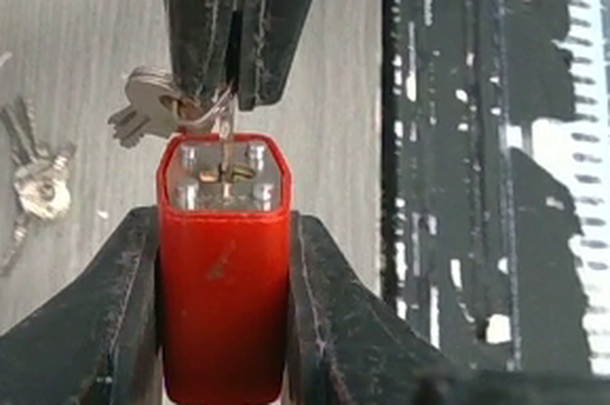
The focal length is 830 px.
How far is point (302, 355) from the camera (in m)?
0.086
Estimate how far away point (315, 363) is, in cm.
8.3
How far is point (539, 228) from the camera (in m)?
0.410
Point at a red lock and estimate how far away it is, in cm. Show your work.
Location: (224, 195)
Edge pixels: (161, 272), (288, 272)
Size in the image = 288 − 161 = 127 px
Actual size ≈ 1.7 cm
Distance from the camera = focal length × actual size ÷ size in the image = 830 × 1.7 ÷ 127 = 11.1 cm
